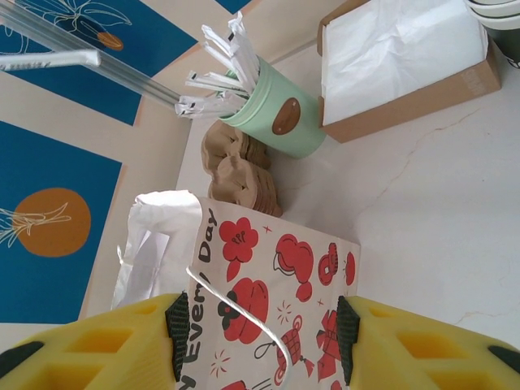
If the camera pans steadily, which direction, left or right, keeps the cardboard box at pixel x=479, y=80 in view the longest?
[A] left
[B] right
Answer: [B] right
Rotating the image by a full turn, which half holds the cardboard box at pixel x=479, y=80, right or left?
[A] right
[B] left
Answer: [A] right
